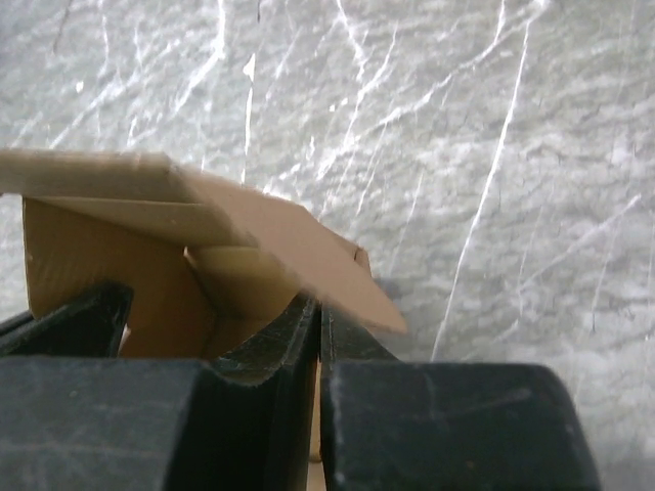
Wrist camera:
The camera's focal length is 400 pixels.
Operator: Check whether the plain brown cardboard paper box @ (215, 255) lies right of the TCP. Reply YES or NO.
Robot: NO
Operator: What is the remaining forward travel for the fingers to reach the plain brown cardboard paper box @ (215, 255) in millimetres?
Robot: approx. 52 mm
